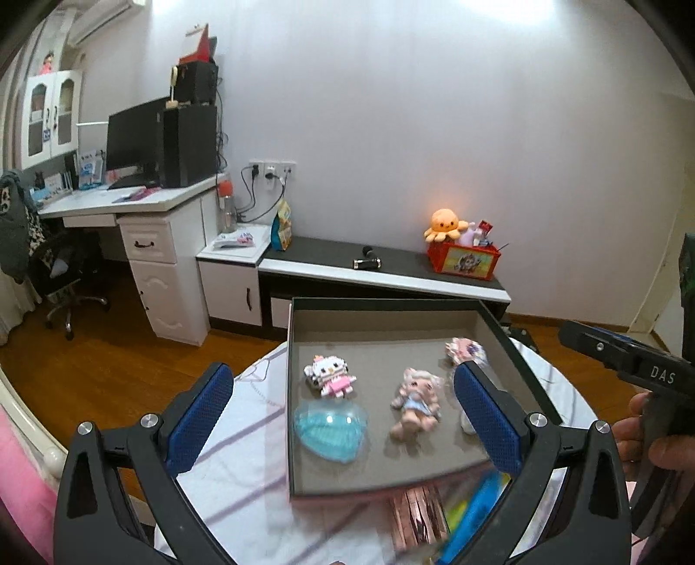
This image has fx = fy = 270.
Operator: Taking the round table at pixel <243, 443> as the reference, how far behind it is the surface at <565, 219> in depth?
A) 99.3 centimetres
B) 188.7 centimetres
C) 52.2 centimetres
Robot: A
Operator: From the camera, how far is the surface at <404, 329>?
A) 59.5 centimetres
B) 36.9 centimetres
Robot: B
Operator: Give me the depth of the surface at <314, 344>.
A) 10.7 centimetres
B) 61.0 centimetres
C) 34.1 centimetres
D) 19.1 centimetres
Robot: C
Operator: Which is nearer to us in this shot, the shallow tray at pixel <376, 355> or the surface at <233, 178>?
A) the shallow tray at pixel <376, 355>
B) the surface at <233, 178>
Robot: A
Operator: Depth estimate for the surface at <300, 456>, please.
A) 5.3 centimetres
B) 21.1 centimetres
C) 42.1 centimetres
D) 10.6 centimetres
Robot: B
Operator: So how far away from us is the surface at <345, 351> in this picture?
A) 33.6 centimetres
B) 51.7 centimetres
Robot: A
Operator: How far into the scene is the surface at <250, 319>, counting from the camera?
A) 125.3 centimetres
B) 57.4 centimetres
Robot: A
